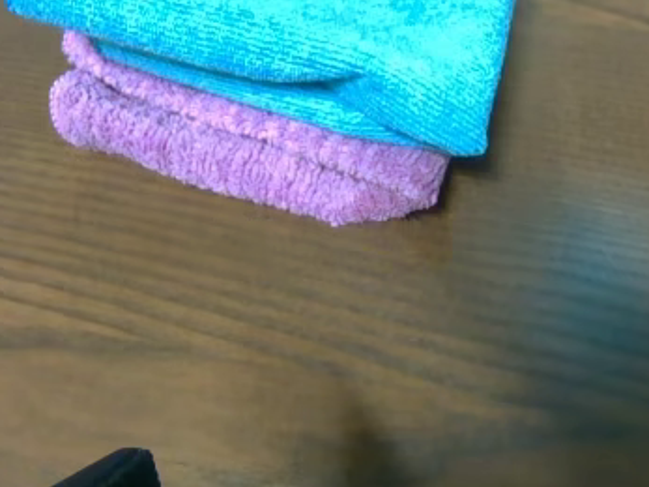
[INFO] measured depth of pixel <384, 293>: 20.7 cm
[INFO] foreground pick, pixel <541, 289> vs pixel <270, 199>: pixel <541, 289>
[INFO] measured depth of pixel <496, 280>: 20.3 cm
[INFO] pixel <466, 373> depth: 18.8 cm
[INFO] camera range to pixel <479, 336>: 19.3 cm
